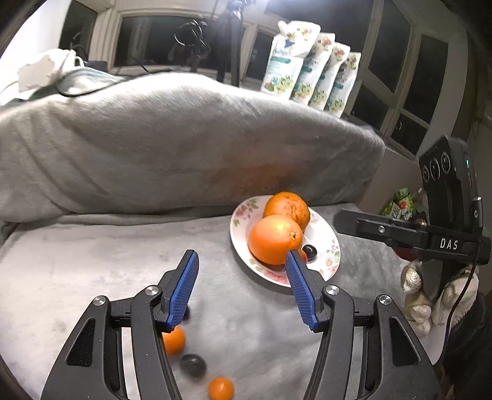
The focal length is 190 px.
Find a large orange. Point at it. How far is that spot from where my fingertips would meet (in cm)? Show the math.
Where the fingertips would meet: pixel (242, 254), depth: about 13.1 cm
Large orange: pixel (275, 235), depth: about 21.2 cm
Ahead = object depth - fingertip depth = 21.2 - 13.1 = 8.1 cm
Right of the fingertips: about 3.9 cm
Down from the fingertips: about 0.0 cm
Distance = sqrt(ahead^2 + right^2 + down^2) = sqrt(8.1^2 + 3.9^2 + 0.0^2) = 9.0 cm
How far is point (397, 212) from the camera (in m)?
0.587
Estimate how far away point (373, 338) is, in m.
0.049
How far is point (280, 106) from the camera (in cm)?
23.0
